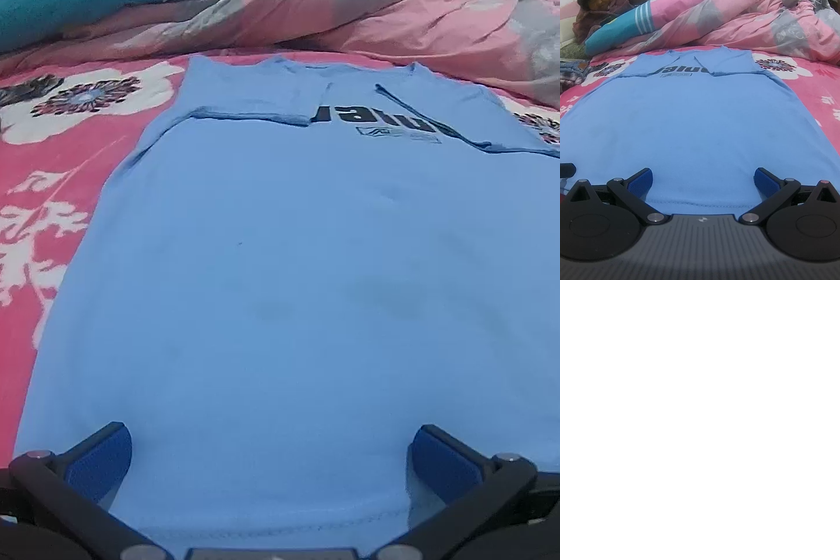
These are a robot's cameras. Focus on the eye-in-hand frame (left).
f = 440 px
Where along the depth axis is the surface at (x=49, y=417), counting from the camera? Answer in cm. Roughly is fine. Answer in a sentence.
The camera is 14 cm from the surface at (x=49, y=417).
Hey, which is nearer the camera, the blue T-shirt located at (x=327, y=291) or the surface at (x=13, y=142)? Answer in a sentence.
The blue T-shirt located at (x=327, y=291) is in front.
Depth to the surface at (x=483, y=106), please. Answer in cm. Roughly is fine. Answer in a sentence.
Its depth is about 49 cm.
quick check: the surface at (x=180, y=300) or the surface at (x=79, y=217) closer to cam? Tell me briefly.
The surface at (x=180, y=300), by the look of it.
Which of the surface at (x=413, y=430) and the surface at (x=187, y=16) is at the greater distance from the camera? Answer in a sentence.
I think the surface at (x=187, y=16).
